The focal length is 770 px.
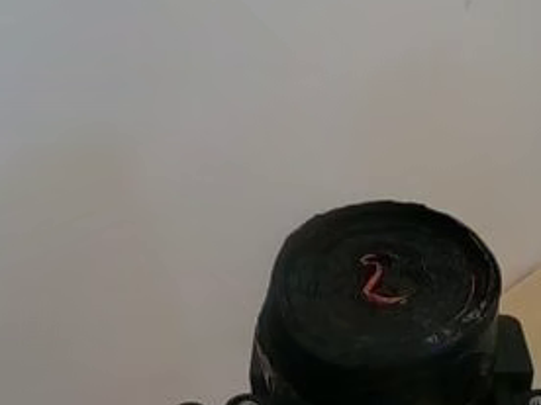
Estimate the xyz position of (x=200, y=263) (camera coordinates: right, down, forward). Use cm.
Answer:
(-3.1, 2.8, 35.5)

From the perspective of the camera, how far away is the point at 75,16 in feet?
0.958

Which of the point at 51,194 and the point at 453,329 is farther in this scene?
the point at 51,194

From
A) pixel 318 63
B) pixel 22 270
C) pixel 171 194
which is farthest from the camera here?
pixel 318 63

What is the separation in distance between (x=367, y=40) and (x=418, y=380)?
27.7 cm

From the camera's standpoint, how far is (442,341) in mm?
141

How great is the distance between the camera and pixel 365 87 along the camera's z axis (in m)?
0.399

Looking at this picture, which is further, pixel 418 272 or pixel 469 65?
pixel 469 65

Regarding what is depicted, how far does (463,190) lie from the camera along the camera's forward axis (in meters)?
0.478

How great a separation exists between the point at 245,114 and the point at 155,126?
0.046 metres

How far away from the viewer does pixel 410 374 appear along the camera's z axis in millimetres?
140

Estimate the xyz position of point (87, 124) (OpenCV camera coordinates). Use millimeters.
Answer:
(-68, -29, 305)

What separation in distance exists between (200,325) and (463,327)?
234 mm

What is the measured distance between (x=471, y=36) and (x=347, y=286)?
33.2cm

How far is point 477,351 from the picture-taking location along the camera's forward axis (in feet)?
0.472

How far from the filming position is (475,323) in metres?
0.142

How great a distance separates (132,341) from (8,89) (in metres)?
0.118

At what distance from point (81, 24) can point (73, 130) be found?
3.8 cm

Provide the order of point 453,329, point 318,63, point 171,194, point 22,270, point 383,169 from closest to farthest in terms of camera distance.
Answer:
point 453,329 → point 22,270 → point 171,194 → point 318,63 → point 383,169

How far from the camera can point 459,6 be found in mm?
434

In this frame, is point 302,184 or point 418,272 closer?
point 418,272

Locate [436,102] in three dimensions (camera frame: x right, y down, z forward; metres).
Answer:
(0.095, -0.057, 0.440)

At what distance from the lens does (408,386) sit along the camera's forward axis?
0.141 meters
